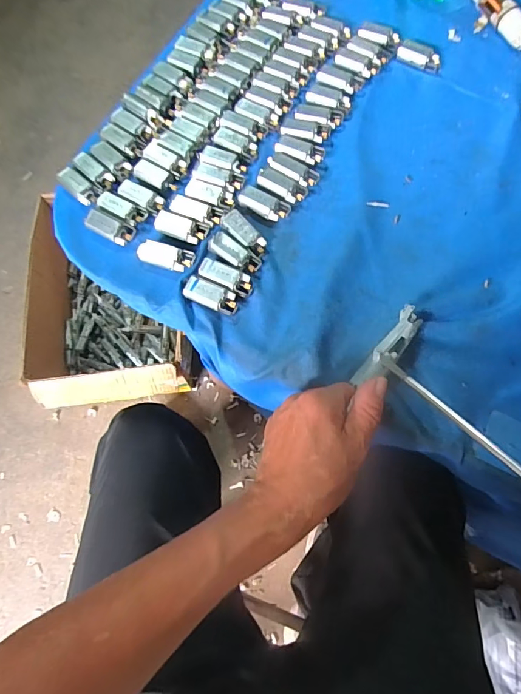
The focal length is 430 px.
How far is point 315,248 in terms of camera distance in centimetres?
38.3

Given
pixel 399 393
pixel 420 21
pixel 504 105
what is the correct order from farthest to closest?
pixel 420 21, pixel 504 105, pixel 399 393

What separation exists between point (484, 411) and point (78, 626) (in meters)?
0.309

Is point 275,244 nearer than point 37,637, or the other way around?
point 37,637

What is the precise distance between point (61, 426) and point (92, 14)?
4.661 ft

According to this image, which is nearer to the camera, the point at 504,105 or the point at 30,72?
the point at 504,105

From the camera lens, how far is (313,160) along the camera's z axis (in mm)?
406

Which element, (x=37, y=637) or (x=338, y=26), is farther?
(x=338, y=26)

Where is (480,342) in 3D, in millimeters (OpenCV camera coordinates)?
(177, -4, 347)

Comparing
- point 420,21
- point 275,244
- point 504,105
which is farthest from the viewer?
point 420,21

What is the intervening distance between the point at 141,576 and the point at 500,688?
881 mm

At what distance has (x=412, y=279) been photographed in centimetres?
37.3

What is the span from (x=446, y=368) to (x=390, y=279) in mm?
90

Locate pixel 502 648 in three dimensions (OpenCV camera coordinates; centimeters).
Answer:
(45.2, 56.4, 80.5)

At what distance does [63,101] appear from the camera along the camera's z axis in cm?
134.5

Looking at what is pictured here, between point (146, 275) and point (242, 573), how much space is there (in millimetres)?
245

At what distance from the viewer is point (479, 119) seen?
1.408ft

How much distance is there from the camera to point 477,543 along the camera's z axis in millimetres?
698

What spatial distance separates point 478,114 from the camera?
0.432 m

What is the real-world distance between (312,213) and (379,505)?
12.44 inches

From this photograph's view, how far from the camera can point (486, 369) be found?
0.343 meters

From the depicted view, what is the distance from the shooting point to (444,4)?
1.607 ft

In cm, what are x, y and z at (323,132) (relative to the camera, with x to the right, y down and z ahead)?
(6.2, -20.8, 41.8)
